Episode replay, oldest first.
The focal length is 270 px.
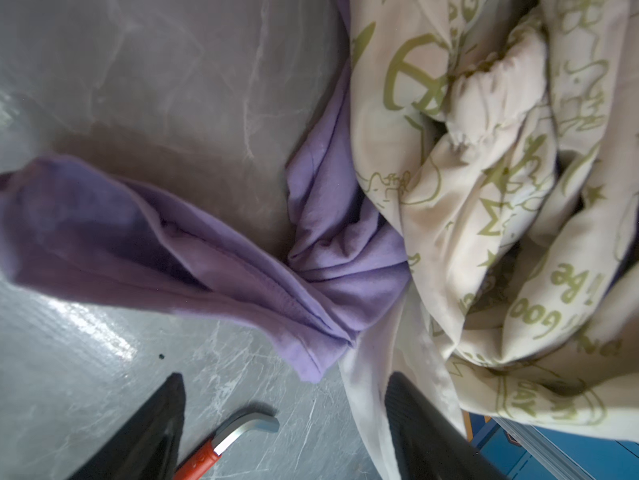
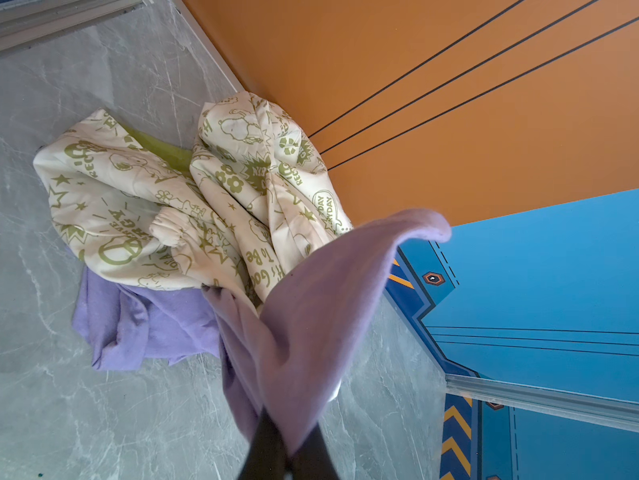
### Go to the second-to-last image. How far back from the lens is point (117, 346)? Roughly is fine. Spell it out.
twelve centimetres

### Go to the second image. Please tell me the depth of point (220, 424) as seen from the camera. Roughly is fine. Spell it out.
thirty-three centimetres

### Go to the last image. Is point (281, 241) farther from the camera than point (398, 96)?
no

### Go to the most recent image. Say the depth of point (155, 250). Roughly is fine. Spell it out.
twenty-four centimetres

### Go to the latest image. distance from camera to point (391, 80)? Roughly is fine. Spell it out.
forty centimetres

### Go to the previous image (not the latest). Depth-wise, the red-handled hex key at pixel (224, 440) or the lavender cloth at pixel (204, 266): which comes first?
the lavender cloth

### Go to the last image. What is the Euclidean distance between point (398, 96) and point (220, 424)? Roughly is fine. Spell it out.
forty-nine centimetres

